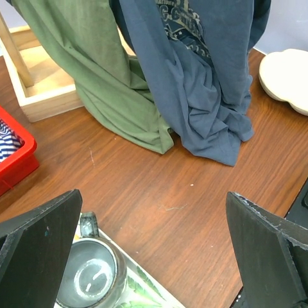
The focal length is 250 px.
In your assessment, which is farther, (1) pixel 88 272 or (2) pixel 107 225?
(2) pixel 107 225

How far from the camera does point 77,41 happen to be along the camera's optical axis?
45.6 cm

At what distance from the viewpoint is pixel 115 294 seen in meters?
0.31

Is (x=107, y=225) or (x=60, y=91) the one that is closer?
(x=107, y=225)

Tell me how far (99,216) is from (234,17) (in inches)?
14.00

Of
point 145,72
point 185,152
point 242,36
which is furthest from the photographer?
point 185,152

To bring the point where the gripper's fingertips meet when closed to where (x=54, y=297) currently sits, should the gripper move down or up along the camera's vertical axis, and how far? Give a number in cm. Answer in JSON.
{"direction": "down", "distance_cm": 4.0}

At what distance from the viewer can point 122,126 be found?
1.617 ft

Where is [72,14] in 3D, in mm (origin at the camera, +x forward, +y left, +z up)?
(422, 136, 234)

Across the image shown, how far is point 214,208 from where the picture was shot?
0.44m

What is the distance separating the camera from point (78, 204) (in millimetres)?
148

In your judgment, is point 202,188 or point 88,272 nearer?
point 88,272

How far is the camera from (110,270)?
1.040 ft

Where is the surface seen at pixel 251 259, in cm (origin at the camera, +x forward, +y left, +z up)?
(10.5, -4.2, -4.5)

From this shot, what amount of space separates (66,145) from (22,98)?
11.8 cm

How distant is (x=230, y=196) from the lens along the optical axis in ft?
0.46

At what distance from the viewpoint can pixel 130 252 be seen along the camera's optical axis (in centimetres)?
39.5

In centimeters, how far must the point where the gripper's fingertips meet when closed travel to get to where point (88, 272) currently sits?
24.2

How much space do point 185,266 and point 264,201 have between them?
188 millimetres

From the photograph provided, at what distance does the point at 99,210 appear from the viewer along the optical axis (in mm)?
428

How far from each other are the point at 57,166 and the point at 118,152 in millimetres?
112

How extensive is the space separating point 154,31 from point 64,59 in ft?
0.61

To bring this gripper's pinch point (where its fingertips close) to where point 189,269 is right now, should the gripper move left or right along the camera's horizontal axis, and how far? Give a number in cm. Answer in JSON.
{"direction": "right", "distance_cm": 5.6}

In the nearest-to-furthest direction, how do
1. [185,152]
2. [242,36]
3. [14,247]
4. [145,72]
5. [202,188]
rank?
[14,247] → [242,36] → [145,72] → [202,188] → [185,152]

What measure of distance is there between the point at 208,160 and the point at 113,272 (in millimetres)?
274

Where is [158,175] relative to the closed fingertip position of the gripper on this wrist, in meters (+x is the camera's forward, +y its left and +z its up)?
(0.317, -0.010, -0.015)

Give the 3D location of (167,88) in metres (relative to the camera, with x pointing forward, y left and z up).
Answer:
(0.429, -0.024, 0.111)
